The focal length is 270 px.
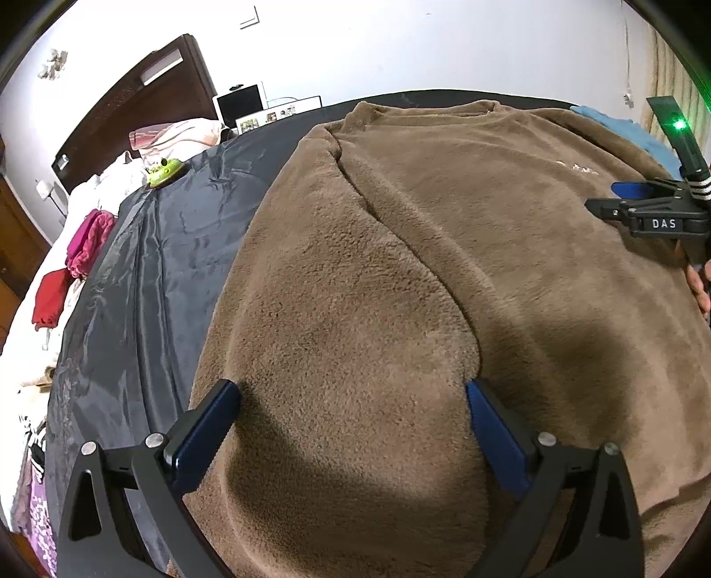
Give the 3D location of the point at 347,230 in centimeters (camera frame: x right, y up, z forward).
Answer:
(-0.2, 4.0, 14.7)

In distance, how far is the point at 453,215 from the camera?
17.4 cm

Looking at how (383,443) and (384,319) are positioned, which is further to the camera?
(384,319)

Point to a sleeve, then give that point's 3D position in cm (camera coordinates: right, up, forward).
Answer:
(338,311), at (-0.6, -0.4, 12.4)

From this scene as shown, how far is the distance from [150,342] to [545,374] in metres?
0.26

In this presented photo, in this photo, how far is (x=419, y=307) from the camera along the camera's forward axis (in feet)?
0.40

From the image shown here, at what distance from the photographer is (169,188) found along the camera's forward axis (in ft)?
1.13

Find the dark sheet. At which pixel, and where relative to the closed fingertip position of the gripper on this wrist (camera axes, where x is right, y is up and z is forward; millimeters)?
(169, 249), offset (-190, 92, 108)

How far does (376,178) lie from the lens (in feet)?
0.63

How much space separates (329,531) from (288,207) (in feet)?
0.62

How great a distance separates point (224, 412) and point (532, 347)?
0.464ft

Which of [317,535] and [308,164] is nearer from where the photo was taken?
[317,535]

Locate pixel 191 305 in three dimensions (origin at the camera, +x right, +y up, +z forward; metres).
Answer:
(-0.122, -0.001, 0.185)

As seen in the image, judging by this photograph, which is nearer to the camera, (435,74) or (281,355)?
(281,355)

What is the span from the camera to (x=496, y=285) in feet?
0.46

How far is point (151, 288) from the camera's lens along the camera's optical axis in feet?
0.69

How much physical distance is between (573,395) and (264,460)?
5.74 inches

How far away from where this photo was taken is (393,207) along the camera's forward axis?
0.17 metres

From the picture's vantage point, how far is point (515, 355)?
0.11 m
